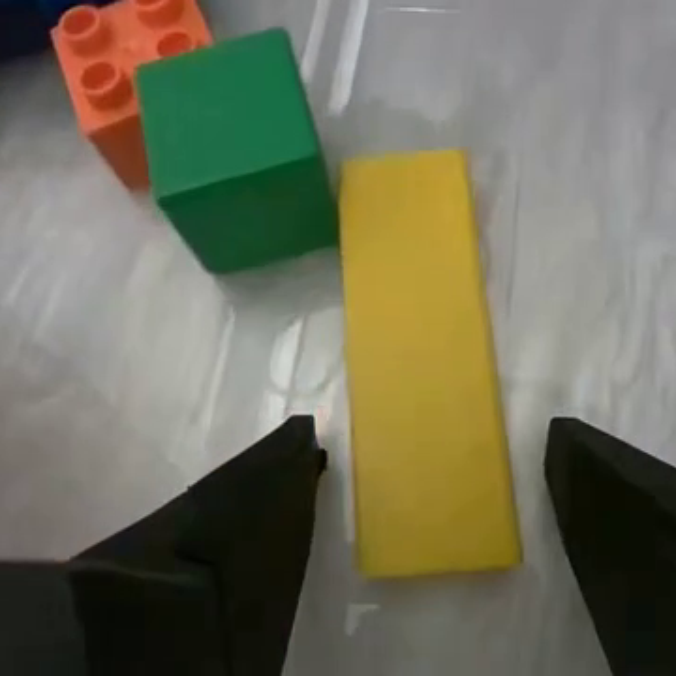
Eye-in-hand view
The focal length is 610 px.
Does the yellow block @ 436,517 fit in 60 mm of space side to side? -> Yes
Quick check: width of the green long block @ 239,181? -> 29 mm
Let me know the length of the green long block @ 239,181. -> 41 mm
